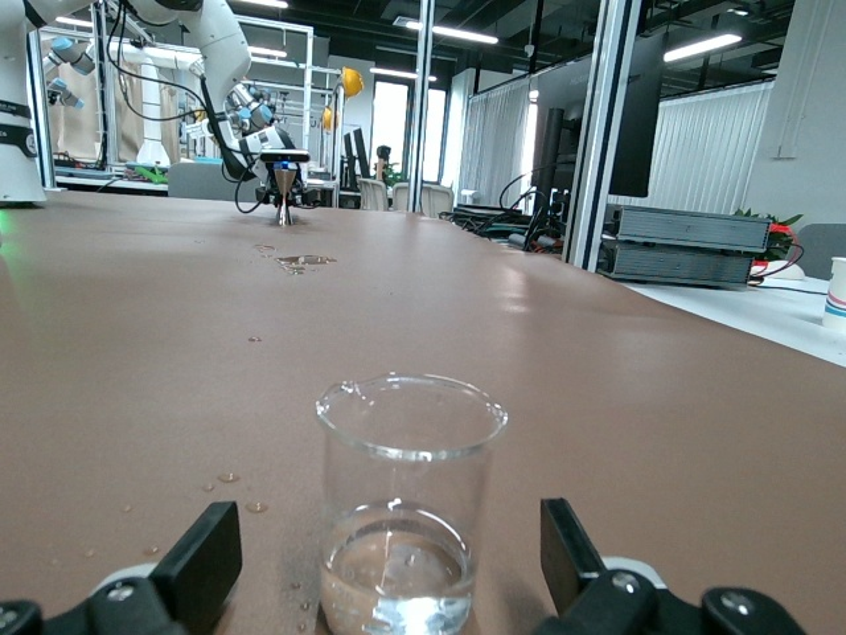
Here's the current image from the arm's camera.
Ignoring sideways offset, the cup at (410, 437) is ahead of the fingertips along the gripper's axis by 0.082 m.
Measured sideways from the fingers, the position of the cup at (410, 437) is 0.004 m to the right.
